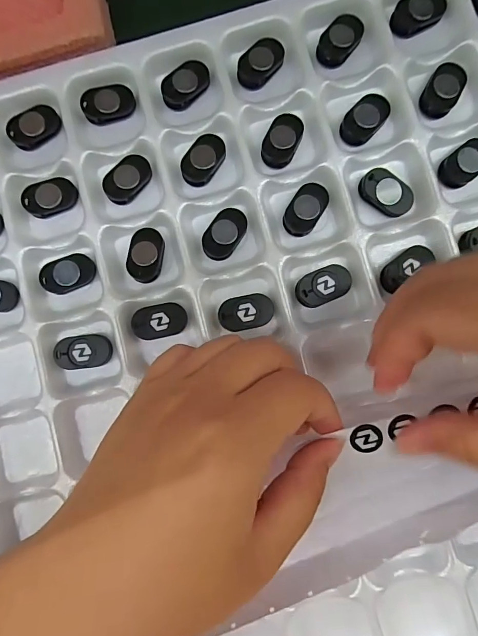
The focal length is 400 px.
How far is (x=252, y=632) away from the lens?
0.205m

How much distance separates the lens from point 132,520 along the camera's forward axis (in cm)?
12.6

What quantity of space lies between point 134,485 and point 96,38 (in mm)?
239

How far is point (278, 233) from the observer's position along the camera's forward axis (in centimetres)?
21.5

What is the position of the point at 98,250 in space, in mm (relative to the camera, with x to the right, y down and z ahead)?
(-75, -36, 212)

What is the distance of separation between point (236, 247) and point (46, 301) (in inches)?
4.30

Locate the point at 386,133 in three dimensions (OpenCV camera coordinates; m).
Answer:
(0.080, -0.101, 0.217)

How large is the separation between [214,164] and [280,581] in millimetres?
203

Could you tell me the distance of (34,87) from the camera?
216mm

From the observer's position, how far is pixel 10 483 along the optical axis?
0.216 meters

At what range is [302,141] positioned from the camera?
0.717 feet

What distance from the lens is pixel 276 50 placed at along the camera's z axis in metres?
0.216

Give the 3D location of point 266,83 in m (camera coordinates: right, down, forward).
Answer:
(0.015, -0.130, 0.220)

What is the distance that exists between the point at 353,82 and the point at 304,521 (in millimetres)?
218

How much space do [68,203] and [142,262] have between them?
0.055 meters

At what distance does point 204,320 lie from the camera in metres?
0.207

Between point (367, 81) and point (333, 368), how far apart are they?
154mm

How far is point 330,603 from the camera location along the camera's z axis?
0.206 meters
